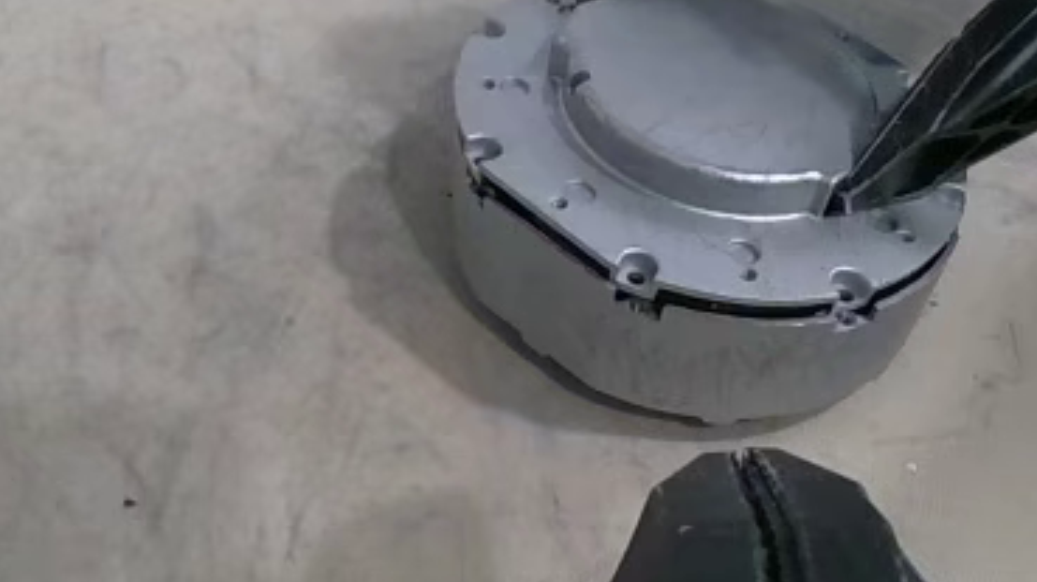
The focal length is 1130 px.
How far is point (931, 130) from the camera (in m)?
0.179
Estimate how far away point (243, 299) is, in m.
0.199
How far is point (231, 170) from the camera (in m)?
0.220
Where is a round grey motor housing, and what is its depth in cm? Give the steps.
Pixel: (661, 139)
Edges: (456, 201), (962, 201)
Apparent size = 962 − 456 = 506 px
Actual size ≈ 8.6 cm
Depth = focal length × actual size ÷ apparent size = 1130 × 8.6 ÷ 506 = 19.2 cm
